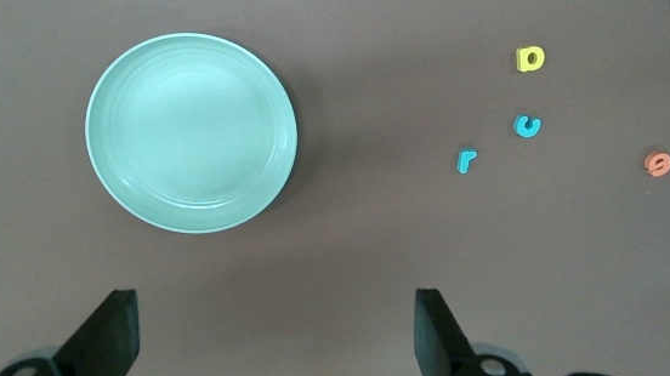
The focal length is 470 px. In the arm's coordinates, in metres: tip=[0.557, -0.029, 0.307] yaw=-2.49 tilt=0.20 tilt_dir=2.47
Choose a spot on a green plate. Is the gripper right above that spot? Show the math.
Green plate: at (191, 131)
Spot straight below the gripper: (280, 102)
Offset right in the picture ≈ -0.089 m
Offset up in the picture ≈ -0.030 m
Picture right, in the arm's axes = (cos(yaw), sin(yaw)) = (cos(-2.49), sin(-2.49)) = (-0.795, -0.606)
Picture up, in the arm's axes = (-sin(yaw), cos(yaw)) = (0.606, -0.795)
Move = offset right × picture right + offset up × picture up = -0.089 × (-0.795, -0.606) + (-0.030) × (0.606, -0.795) = (0.053, 0.078) m
New position = tip + move = (0.557, -0.029) + (0.053, 0.078) = (0.610, 0.049) m
Length of the move = √(0.053² + 0.078²) = 0.094 m
Lined up (within 0.02 m)? 0.094 ≥ 0.02, so no
